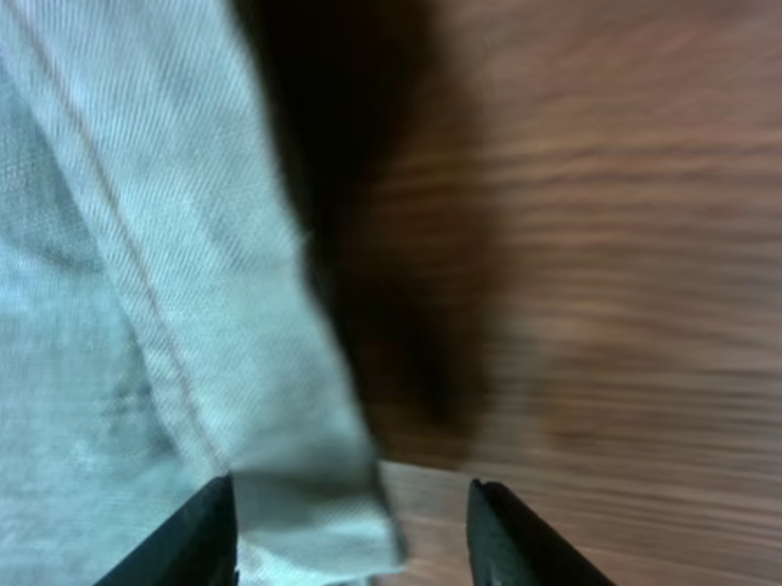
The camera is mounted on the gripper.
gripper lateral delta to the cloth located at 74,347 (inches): 2.6 left
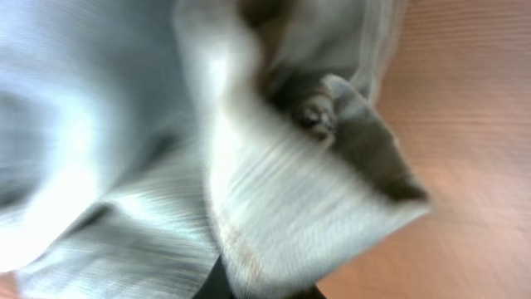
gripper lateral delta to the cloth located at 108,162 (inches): 3.5 left
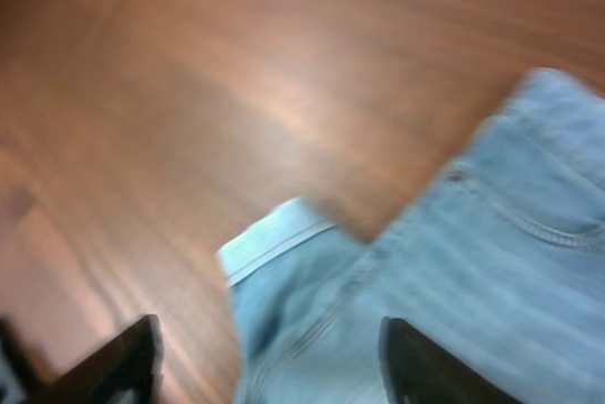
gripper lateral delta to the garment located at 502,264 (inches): 6.0 right
